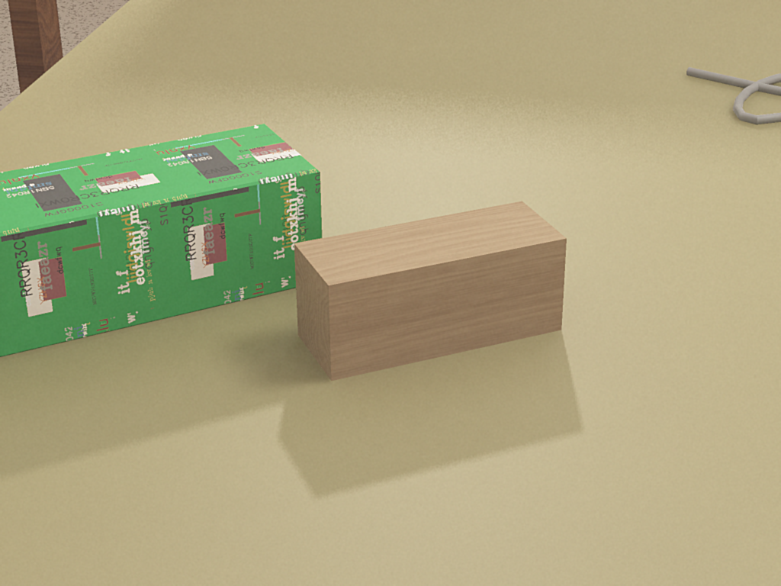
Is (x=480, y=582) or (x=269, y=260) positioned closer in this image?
(x=480, y=582)

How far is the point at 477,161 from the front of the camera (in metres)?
0.593

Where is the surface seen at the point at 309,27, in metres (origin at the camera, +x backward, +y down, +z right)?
(-0.745, -0.134, -0.041)

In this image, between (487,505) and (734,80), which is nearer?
(487,505)

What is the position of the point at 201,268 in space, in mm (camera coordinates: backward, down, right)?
(-477, -8, -61)

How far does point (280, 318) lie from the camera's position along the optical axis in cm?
48.0

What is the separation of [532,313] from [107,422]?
13.6 cm

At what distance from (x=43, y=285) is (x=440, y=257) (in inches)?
4.83

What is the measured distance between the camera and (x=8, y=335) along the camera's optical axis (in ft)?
1.496

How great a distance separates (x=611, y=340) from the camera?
46.6 cm

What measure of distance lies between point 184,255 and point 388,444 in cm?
10.3

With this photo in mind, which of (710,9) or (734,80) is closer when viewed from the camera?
(734,80)

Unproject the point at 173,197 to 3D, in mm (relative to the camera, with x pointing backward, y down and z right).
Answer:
(-463, -30, -68)

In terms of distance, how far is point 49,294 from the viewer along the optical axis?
456mm

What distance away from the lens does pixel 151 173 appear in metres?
0.480

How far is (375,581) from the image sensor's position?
362 mm

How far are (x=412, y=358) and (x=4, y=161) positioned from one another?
0.229 meters

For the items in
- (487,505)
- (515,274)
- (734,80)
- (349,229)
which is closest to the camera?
(487,505)

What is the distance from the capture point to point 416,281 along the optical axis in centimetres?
44.1

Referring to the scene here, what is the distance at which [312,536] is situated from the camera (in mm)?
378

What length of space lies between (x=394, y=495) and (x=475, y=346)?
3.19 inches

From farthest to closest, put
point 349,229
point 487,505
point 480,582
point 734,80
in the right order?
1. point 734,80
2. point 349,229
3. point 487,505
4. point 480,582

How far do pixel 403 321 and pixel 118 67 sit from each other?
30.4cm
